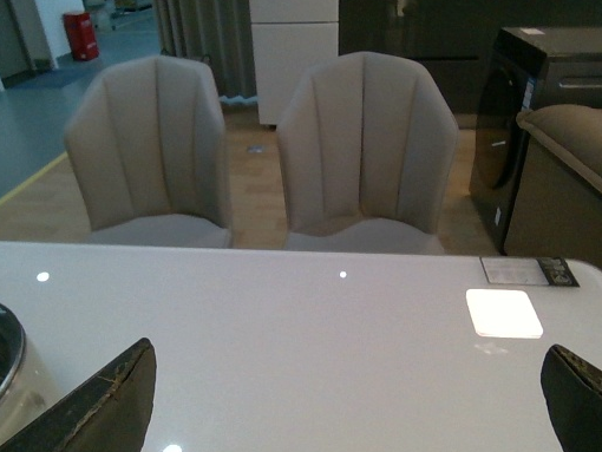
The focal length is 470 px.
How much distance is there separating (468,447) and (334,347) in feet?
0.659

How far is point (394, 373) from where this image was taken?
0.560m

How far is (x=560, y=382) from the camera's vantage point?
0.299ft

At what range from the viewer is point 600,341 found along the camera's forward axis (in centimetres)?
59.9

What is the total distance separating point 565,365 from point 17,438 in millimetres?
98

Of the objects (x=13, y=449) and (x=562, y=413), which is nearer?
(x=13, y=449)

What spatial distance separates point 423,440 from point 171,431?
0.265m

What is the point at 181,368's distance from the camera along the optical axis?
0.575 metres

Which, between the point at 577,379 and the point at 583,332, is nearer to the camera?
the point at 577,379

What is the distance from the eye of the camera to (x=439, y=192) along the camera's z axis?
3.741 ft

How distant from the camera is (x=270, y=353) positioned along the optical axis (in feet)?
1.952

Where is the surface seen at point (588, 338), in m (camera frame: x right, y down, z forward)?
(0.382, 0.149, 0.606)

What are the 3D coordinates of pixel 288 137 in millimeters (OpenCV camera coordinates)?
(-29, -208, 1127)

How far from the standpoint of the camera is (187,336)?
62.6cm

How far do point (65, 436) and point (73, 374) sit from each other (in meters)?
0.572

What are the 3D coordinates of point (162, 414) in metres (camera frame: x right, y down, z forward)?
(-0.154, 0.209, 0.510)

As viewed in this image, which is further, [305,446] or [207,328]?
[207,328]

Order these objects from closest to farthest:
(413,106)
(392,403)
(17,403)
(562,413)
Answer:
(562,413) → (17,403) → (392,403) → (413,106)

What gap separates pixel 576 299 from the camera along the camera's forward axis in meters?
0.673

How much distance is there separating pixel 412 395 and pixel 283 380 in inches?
5.97

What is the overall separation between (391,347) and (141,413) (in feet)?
1.782

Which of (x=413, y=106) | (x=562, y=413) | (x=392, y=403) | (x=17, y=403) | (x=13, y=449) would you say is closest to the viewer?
(x=13, y=449)

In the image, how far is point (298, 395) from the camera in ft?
1.745
